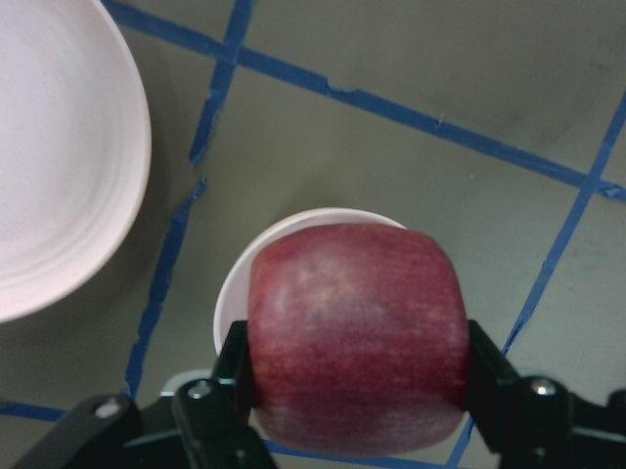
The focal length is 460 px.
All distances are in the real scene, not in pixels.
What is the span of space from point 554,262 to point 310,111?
0.195 metres

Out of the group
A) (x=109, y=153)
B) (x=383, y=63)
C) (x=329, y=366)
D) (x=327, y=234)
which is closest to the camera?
(x=329, y=366)

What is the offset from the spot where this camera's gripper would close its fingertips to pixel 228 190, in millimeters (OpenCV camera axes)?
(-63, -63, 98)

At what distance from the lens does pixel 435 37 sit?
0.254 metres

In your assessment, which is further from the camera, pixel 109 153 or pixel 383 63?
pixel 383 63

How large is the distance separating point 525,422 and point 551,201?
23.6cm

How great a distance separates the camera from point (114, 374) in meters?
0.276

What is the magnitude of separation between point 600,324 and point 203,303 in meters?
0.283

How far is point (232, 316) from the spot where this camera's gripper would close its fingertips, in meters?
0.082

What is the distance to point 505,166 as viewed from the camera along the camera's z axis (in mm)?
284

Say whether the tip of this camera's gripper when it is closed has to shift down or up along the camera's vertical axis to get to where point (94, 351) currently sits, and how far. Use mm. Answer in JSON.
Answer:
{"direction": "down", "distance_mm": 31}

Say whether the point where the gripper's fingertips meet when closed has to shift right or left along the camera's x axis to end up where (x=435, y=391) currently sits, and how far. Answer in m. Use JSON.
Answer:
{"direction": "right", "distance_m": 0.020}

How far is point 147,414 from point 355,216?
0.138m

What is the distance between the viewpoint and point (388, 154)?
0.268 m

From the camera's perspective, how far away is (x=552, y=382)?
0.108 meters

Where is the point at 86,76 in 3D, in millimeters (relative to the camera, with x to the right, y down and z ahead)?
(-114, -76, 221)

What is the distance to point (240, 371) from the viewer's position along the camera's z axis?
0.123m

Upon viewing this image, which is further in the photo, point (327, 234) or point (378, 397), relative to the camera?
point (327, 234)

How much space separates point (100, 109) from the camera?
0.227 meters

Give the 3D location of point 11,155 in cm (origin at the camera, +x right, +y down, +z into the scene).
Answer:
(-15.5, -3.9, 22.9)

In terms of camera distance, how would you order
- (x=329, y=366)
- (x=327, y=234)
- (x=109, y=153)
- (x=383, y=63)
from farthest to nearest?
(x=383, y=63) > (x=109, y=153) > (x=327, y=234) > (x=329, y=366)

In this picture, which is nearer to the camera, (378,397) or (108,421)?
(108,421)

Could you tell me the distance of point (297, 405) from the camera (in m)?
0.126

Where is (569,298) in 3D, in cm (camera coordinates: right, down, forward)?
(17.6, 4.7, 32.3)

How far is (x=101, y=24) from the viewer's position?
20.0 centimetres

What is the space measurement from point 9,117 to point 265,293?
17.8cm

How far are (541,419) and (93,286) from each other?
23.9 centimetres
